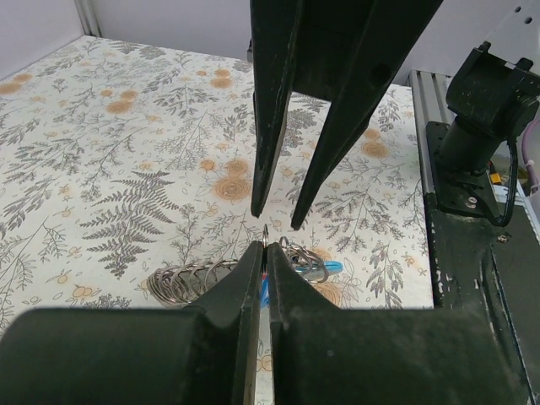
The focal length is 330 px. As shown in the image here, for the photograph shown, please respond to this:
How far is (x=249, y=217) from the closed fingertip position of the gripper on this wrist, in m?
0.227

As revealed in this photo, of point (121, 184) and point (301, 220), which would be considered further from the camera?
point (121, 184)

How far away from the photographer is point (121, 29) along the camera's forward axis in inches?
29.57

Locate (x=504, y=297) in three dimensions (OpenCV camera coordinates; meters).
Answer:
(0.227, 0.088, 0.316)

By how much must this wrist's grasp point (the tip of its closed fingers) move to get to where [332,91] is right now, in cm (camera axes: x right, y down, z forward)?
(3.0, -6.9, -0.7)

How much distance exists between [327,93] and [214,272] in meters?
0.219

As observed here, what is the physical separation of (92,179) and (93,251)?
0.378ft

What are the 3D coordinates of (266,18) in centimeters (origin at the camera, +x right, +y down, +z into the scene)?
(-0.2, -7.0, 12.0)

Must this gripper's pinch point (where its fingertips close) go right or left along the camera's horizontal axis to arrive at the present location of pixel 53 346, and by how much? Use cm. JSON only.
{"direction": "left", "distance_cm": 1.8}

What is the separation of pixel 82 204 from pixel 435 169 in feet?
1.459

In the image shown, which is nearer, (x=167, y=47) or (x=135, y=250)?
(x=135, y=250)

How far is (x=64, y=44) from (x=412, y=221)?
2.564ft

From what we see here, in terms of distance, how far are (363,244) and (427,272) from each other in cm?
7.0

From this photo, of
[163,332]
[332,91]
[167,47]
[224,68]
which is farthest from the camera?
[167,47]

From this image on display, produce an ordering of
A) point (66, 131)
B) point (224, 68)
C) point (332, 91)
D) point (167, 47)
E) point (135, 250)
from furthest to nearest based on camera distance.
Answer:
point (167, 47) > point (224, 68) > point (66, 131) > point (135, 250) > point (332, 91)

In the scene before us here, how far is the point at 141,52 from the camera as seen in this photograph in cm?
66.9

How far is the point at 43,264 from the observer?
31.7cm

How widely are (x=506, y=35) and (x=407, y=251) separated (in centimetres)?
24.2

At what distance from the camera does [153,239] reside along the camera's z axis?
1.135 feet

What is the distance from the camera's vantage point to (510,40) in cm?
32.9

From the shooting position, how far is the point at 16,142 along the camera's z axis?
17.56 inches

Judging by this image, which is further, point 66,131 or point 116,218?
point 66,131

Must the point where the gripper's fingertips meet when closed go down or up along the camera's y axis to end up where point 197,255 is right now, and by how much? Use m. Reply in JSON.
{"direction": "down", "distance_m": 0.031}

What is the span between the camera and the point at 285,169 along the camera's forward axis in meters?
0.438

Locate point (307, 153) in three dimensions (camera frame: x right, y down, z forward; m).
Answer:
(0.050, -0.076, 0.465)

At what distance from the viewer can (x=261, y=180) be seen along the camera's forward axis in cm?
15.3

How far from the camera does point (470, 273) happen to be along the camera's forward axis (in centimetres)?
33.6
